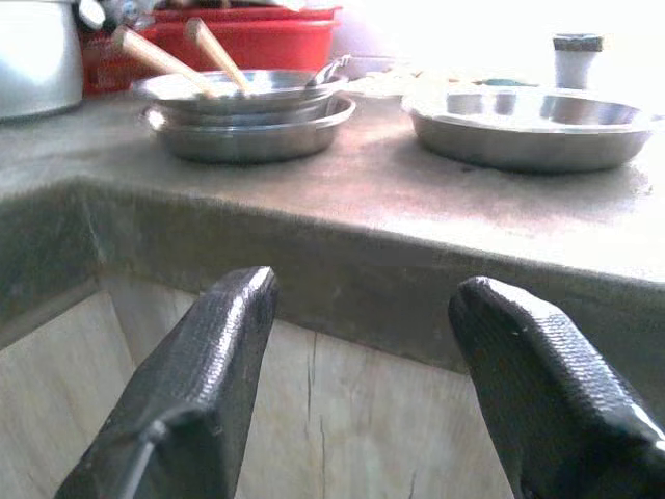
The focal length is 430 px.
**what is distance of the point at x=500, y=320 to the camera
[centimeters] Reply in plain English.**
Relative to the camera, the point at x=500, y=320 sits at a depth of 7.9 cm.

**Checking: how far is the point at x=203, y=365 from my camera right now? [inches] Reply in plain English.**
The range from the camera to the point at x=203, y=365 is 2.4 in.

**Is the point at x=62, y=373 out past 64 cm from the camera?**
No

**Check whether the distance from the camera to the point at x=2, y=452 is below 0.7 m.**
Yes

